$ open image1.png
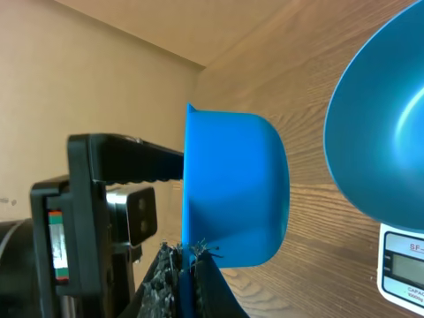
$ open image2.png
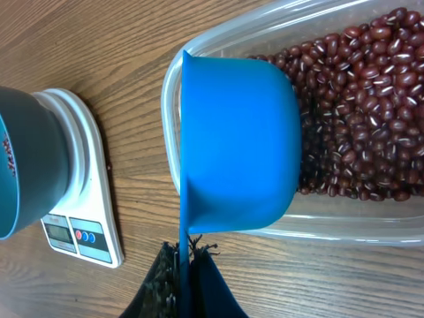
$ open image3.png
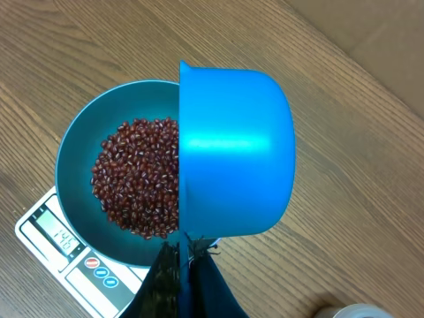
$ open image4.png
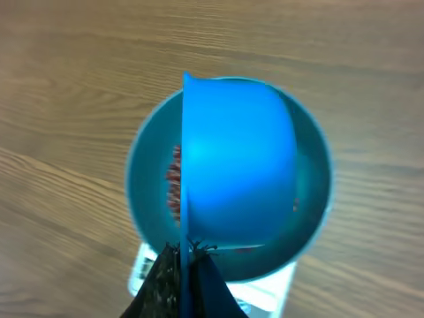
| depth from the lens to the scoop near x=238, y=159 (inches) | 4 |
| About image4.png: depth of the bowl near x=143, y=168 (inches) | 11 |
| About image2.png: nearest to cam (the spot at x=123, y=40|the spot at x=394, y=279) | spot at x=394, y=279 |
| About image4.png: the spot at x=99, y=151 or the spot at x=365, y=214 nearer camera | spot at x=365, y=214 |
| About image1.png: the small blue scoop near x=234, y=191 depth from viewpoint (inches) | 4 |
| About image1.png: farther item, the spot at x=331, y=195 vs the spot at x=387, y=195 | spot at x=331, y=195 |
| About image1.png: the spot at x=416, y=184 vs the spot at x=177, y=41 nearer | spot at x=416, y=184 |
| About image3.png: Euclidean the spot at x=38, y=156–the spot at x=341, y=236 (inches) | 15 |
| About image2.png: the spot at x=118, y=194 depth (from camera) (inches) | 13 |
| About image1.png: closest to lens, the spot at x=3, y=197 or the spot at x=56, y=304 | spot at x=56, y=304 |
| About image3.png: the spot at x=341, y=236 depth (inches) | 15 |
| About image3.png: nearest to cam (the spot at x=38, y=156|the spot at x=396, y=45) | spot at x=38, y=156 |
